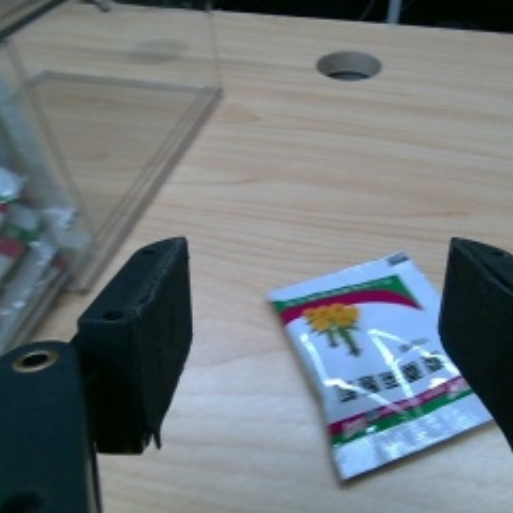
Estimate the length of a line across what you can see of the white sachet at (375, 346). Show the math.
True size ~ 8.0 cm
Endpoints: (346, 270), (416, 451)
Apparent size = sqrt((416 - 346)**2 + (451 - 270)**2) = 194 px
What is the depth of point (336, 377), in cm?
16.9
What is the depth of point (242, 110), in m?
0.314
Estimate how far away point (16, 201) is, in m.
0.174
